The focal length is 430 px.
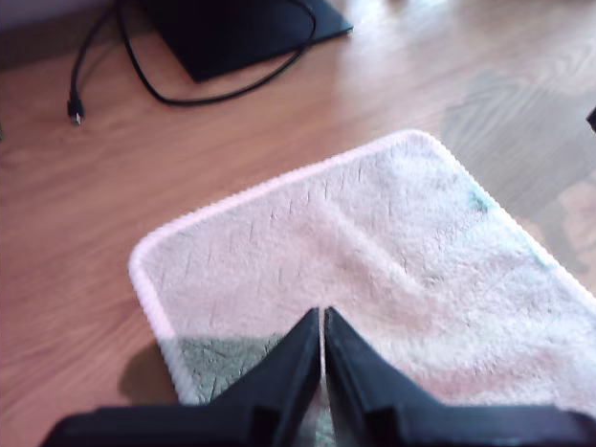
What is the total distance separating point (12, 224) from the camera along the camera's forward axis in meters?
0.30

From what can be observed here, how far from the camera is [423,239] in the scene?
0.32m

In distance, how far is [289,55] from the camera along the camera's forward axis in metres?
0.43

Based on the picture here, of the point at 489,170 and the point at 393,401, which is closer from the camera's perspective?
the point at 393,401

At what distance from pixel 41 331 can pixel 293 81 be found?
29.1cm

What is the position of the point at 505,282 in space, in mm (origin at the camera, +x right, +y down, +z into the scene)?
(147, 42, 305)

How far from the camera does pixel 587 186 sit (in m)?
0.36

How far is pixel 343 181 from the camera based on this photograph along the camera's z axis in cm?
35.0

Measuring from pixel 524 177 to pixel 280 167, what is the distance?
0.678ft

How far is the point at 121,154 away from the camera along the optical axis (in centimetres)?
34.8

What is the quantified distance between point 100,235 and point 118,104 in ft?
0.44

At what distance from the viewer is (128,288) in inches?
11.23

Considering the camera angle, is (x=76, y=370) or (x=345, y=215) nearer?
(x=76, y=370)

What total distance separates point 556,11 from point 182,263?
53.3 centimetres

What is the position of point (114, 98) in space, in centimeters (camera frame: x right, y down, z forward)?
(-16.0, -10.9, 38.3)

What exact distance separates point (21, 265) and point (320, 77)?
296 millimetres

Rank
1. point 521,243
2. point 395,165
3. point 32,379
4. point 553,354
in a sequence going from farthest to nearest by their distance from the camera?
1. point 395,165
2. point 521,243
3. point 553,354
4. point 32,379

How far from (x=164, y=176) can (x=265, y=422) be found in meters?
0.30

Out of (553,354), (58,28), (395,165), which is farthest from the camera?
(58,28)

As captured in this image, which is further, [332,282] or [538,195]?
[538,195]

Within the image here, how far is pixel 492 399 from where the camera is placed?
0.25m

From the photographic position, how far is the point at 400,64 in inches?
17.34

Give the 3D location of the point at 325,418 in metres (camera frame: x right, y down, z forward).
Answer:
(0.016, 0.111, 0.245)
